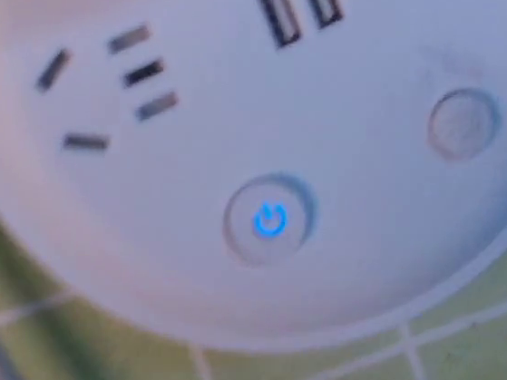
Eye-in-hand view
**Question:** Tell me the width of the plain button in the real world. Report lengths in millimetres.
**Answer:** approximately 15 mm

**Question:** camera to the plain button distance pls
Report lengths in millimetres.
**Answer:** approximately 171 mm

